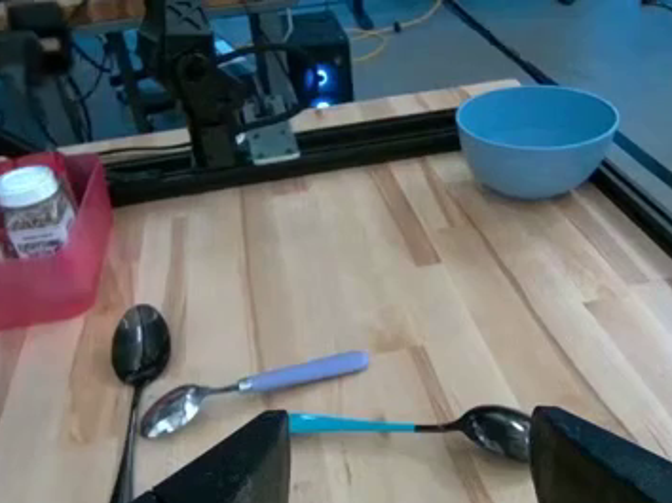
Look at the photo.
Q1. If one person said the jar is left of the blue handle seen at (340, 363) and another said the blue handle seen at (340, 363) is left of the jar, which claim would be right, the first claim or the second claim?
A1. the first claim

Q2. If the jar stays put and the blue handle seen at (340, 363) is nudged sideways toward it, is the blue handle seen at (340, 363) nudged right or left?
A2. left

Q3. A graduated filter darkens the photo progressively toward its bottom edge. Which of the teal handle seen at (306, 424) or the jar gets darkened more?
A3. the teal handle

